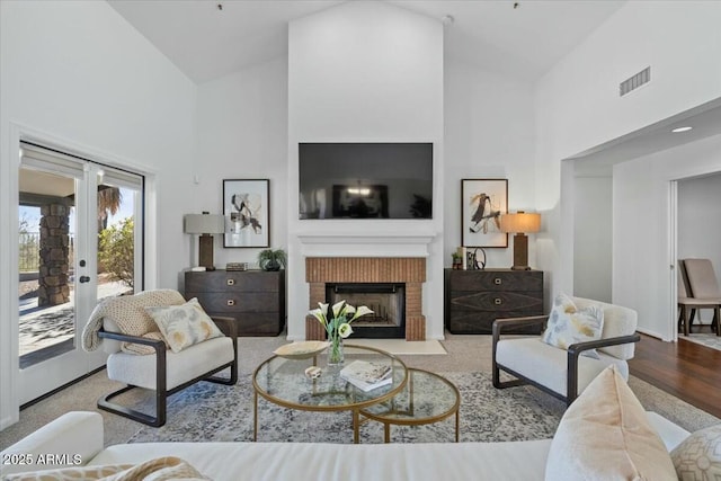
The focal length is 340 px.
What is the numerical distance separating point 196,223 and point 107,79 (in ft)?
5.97

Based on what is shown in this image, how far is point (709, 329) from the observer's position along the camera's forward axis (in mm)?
4488

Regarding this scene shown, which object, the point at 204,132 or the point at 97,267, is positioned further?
the point at 204,132

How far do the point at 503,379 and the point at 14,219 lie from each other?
3.94 meters

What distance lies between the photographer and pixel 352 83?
13.6 ft

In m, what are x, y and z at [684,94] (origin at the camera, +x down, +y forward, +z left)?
(-1.12, 2.61, -2.47)

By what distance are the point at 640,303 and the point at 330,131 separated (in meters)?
4.61

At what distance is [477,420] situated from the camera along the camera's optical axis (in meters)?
2.31

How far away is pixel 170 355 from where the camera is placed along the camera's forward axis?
95.4 inches

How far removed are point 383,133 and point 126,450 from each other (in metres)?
3.77

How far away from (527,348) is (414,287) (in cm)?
172

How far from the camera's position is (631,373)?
318 centimetres

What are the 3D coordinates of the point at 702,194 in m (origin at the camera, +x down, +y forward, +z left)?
(-0.62, 4.61, -4.61)

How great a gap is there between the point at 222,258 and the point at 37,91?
9.03ft

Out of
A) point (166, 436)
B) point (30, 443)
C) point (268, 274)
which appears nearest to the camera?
point (30, 443)

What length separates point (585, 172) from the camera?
17.7 ft

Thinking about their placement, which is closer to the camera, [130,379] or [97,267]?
[130,379]

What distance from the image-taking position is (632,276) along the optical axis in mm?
4602

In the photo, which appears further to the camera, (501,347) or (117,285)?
(117,285)

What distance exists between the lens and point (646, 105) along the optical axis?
9.77ft

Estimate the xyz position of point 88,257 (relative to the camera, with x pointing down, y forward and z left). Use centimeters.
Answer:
(16, 318, 253)

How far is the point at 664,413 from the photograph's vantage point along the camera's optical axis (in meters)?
2.43

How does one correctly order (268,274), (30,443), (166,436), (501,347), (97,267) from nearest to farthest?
(30,443) → (166,436) → (501,347) → (97,267) → (268,274)
